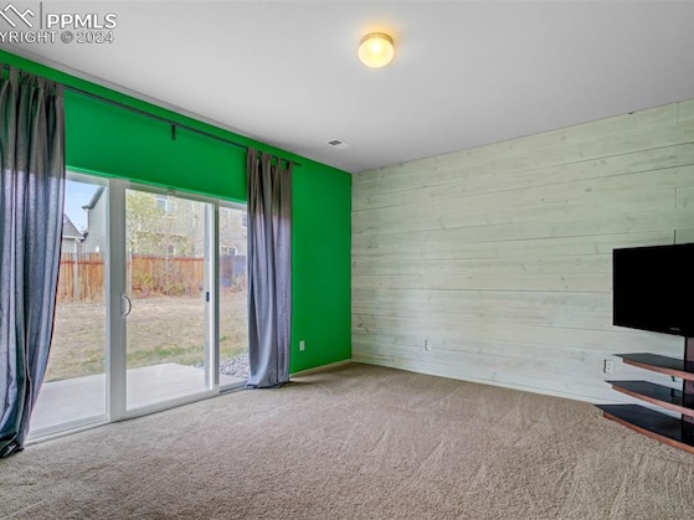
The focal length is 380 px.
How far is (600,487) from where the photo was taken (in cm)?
217

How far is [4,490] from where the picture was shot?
220 centimetres

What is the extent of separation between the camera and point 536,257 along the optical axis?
3.89m

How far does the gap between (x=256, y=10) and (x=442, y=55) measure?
1202mm

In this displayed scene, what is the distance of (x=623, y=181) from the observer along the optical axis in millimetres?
3407

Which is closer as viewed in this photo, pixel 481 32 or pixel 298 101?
pixel 481 32

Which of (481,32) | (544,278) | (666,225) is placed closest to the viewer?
(481,32)

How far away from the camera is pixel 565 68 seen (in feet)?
8.74

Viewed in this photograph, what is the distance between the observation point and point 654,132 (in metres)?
3.26

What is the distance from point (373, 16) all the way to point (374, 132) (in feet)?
5.78

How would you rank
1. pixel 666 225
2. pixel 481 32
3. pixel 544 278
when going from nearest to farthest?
pixel 481 32, pixel 666 225, pixel 544 278

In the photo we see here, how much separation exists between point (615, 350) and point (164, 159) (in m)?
4.44

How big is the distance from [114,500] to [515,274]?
3790 mm

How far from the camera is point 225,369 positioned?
160 inches

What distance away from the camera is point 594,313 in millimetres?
3529

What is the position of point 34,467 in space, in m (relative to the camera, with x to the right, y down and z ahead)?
(-1.95, 1.29, 2.45)

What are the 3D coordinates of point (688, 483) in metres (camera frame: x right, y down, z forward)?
(2.01, 1.31, 2.18)

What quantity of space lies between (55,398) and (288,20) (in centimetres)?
321

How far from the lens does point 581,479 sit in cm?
225

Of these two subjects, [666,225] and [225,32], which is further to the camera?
[666,225]

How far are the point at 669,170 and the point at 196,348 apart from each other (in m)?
4.58

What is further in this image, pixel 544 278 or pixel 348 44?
pixel 544 278

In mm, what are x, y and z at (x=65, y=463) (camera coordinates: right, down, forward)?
(-1802, 1305, 2508)
